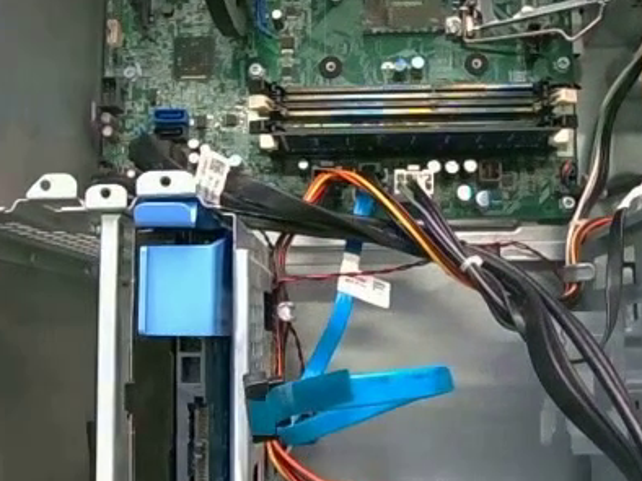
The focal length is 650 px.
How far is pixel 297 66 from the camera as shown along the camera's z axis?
34.2 centimetres

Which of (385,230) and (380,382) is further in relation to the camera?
(385,230)

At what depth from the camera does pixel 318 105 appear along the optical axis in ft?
1.081

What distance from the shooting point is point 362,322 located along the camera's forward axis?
339mm

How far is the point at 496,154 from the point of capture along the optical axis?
1.068 ft

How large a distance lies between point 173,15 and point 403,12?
120mm

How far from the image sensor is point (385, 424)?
0.330 meters

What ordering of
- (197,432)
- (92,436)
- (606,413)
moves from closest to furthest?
(197,432)
(606,413)
(92,436)

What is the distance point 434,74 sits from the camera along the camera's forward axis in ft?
1.104

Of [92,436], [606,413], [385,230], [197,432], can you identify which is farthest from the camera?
[92,436]

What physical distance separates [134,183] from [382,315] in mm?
143

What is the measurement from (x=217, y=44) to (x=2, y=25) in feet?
0.426

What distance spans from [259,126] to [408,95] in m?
0.075

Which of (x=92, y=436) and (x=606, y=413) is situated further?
(x=92, y=436)

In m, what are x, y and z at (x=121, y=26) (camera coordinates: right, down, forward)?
(-0.105, -0.112, 0.347)

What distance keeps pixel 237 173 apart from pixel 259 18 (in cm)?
11.0

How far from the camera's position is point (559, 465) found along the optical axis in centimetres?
32.1

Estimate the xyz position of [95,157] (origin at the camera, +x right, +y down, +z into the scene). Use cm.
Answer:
(-11.4, -4.1, 32.9)

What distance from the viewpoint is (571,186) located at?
322mm

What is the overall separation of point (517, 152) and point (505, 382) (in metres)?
0.118

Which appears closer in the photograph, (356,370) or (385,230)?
(385,230)

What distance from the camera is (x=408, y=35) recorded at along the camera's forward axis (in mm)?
341

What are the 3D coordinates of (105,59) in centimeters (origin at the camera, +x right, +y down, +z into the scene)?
(-11.3, -9.5, 34.7)
